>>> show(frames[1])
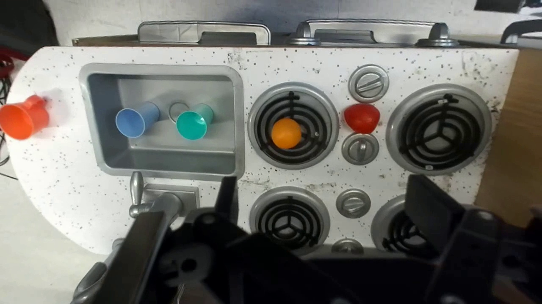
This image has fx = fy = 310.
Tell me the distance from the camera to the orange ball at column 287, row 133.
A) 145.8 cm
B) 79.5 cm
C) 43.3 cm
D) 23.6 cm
C) 43.3 cm
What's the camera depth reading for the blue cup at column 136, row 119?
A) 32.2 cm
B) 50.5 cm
B) 50.5 cm
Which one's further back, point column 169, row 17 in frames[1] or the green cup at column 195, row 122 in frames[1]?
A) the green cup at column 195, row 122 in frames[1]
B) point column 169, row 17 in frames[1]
B) point column 169, row 17 in frames[1]
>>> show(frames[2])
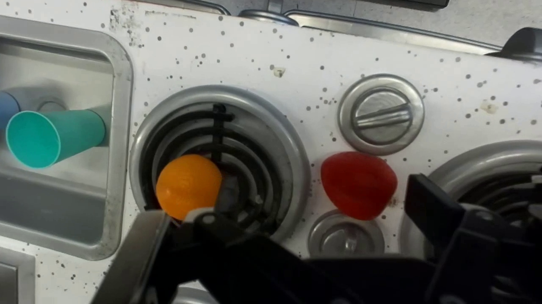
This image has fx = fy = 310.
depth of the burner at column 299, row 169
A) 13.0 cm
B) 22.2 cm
B) 22.2 cm
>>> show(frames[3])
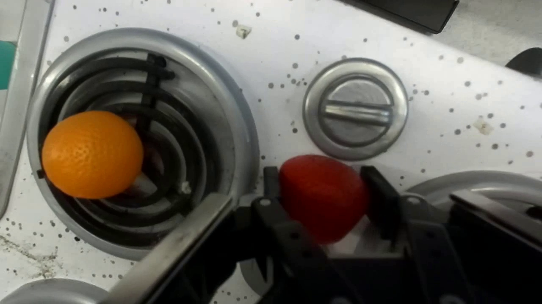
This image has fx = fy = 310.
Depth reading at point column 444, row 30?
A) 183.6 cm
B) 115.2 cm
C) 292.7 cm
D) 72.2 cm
D) 72.2 cm
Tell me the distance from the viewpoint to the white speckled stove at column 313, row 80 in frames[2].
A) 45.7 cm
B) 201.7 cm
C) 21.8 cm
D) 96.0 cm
C) 21.8 cm
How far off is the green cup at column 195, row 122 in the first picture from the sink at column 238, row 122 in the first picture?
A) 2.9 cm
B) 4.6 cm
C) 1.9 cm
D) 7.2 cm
D) 7.2 cm
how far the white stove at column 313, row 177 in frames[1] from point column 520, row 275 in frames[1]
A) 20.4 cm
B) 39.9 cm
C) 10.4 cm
B) 39.9 cm
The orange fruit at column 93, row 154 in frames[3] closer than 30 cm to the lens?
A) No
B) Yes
B) Yes
